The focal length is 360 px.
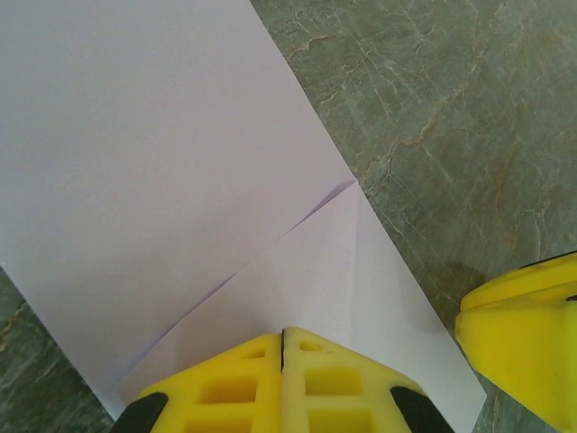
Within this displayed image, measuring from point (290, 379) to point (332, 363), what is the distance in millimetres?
11

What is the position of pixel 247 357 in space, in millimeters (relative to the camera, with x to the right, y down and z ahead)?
(-8, 30, 76)

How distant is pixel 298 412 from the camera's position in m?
0.06

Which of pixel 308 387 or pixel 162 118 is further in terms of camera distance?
pixel 162 118

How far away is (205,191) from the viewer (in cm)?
9.7

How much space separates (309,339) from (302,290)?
0.02 meters

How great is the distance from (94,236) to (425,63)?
162mm

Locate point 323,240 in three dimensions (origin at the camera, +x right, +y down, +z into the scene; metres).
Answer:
(0.012, 0.007, 0.114)

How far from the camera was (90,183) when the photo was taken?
83 millimetres

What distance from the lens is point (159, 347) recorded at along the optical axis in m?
0.08

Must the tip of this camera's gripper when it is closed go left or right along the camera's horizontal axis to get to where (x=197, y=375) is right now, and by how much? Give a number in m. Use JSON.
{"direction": "left", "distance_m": 0.018}

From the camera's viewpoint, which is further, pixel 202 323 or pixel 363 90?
pixel 363 90

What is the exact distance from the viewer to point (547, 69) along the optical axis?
251 mm

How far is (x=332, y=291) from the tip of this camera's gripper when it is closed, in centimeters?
2.5

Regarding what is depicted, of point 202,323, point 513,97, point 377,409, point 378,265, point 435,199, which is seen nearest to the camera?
point 377,409

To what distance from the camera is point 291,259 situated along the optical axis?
0.11 meters

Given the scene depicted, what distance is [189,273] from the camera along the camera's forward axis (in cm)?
9.0

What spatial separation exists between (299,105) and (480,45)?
0.15 m

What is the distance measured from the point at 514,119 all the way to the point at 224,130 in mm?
186

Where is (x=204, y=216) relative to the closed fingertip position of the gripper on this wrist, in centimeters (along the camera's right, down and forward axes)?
(-2.3, -3.5, 0.2)

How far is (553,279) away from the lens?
0.11 m

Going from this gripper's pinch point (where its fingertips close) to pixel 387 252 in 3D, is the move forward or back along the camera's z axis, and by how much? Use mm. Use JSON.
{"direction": "forward", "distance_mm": 34}

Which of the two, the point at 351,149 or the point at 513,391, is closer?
the point at 513,391

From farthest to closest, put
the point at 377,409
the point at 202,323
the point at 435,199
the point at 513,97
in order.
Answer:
the point at 513,97
the point at 435,199
the point at 202,323
the point at 377,409

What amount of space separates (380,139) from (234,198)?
69mm

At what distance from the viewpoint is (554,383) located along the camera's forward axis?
0.09 meters

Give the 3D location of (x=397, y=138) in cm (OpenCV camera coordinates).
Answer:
(4.6, -3.2, 14.5)
